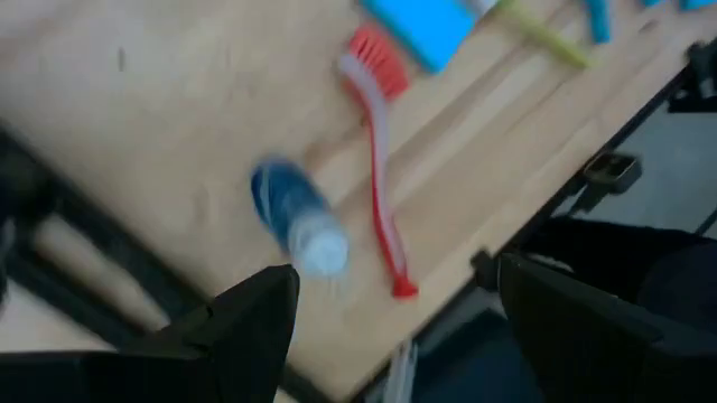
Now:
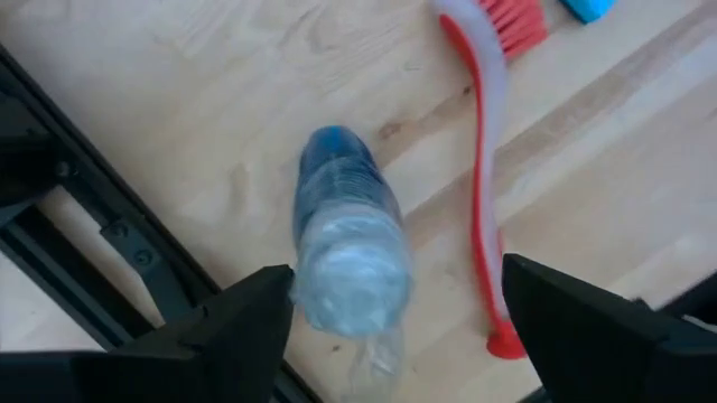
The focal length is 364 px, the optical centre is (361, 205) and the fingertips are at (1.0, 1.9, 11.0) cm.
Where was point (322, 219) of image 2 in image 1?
[299, 223]
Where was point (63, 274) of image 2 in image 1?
[59, 291]
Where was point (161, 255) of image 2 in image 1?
[150, 262]
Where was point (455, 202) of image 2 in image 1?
[361, 197]
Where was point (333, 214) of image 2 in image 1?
[305, 219]
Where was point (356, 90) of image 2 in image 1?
[286, 126]
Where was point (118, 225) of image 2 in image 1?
[111, 243]
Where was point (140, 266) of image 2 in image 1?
[134, 273]
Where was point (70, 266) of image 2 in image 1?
[63, 284]
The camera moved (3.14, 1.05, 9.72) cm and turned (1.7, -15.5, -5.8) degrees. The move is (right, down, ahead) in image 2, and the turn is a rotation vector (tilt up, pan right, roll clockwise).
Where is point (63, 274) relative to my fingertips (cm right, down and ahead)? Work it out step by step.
Match in image 1: (59, 291)
Lens distortion: small
Corrected for the turn = (59, 291) rotated by (-1.7, 15.5, 5.8) degrees = (190, 266)
Parallax in x = 190 - 63 = 127 px
Pixels from centre = 190 - 361 = -171 px
Depth = (focal length * move right - pixels from centre * move ahead) / parallax = (364 * 3.14 - (-171) * 9.72) / 127 = (1142.96 - (-1662.12)) / 127 = 2805.08 / 127 = 22.1 cm
Right of the camera ≈ -18.4 cm
Down from the camera ≈ 4.2 cm
From the fingertips = (right, down, depth) - fingertips = (-18.4, 4.2, 22.1) - (1.0, 1.9, 11.0) = (-19.4, 2.3, 11.1) cm
Between the fingers? no
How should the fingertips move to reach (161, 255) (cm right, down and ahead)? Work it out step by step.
Match in image 1: (150, 262)
Lens distortion: small
Corrected for the turn = (150, 262) rotated by (-1.7, 15.5, 5.8) degrees = (261, 252)
Parallax in x = 261 - 161 = 100 px
Pixels from centre = 261 - 361 = -100 px
Depth = (focal length * move right - pixels from centre * move ahead) / parallax = (364 * 3.14 - (-100) * 9.72) / 100 = (1142.96 - (-972)) / 100 = 2114.96 / 100 = 21.1 cm
Right of the camera = (x - centre x) * depth / focal length = (161 - 361) * 21.1 / 364 = -11.6 cm
Down from the camera = (y - centre y) * depth / focal length = (255 - 205) * 21.1 / 364 = 2.9 cm
From the fingertips = (right, down, depth) - fingertips = (-11.6, 2.9, 21.1) - (1.0, 1.9, 11.0) = (-12.6, 1.0, 10.1) cm
Between the fingers? no
